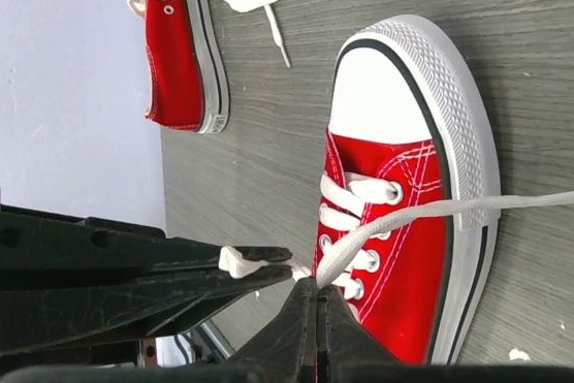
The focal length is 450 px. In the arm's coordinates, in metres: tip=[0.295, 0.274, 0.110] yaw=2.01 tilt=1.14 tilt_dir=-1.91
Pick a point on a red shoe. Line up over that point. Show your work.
Red shoe: pixel (189, 82)
Where the gripper would land: (462, 261)
Error right in the image ≈ -0.292 m
Error up in the image ≈ 0.105 m
Image right, in the arm's axes = (cos(yaw), sin(yaw)) = (cos(2.01), sin(2.01)) = (-0.425, 0.905)
Image up, in the arm's axes = (-sin(yaw), cos(yaw)) = (-0.905, -0.425)
Move = error right × image right + error up × image up = -0.292 × (-0.425, 0.905) + 0.105 × (-0.905, -0.425) = (0.029, -0.309) m
Goal = tip + move = (0.295, 0.274) + (0.029, -0.309) = (0.324, -0.035) m
Length of the move = √(0.029² + (-0.309)²) = 0.310 m
Lined up already (within 0.02 m)? 0.310 ≥ 0.02, so no
